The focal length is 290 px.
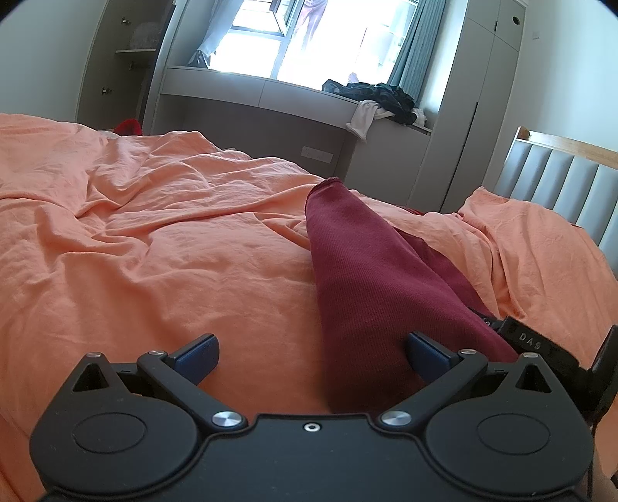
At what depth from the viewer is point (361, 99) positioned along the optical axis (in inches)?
65.19

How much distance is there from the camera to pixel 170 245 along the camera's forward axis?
244 millimetres

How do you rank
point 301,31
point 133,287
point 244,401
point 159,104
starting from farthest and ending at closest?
point 301,31, point 159,104, point 133,287, point 244,401

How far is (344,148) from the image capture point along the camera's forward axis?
2089 mm

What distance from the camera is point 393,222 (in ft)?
1.71

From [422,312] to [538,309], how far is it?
0.41 m

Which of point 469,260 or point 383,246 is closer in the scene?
point 383,246

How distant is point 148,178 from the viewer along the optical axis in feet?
1.44

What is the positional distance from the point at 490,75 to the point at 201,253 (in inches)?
92.34

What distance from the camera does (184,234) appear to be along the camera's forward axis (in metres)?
0.27

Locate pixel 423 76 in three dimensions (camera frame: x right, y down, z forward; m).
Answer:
(0.904, -1.556, 1.873)

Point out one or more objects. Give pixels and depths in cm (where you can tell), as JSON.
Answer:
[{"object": "dark red knit garment", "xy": [371, 285], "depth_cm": 16.4}, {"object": "orange bed sheet", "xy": [155, 239], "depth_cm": 25.2}, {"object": "padded grey headboard", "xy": [560, 173]}]

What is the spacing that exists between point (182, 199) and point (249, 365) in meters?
0.35

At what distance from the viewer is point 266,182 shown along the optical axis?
57.0 cm

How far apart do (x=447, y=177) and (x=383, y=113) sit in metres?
0.67

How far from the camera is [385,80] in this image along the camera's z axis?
205.7cm

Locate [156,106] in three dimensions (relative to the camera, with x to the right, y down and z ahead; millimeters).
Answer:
(-1023, -1044, 1471)

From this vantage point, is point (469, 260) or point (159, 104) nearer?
point (469, 260)
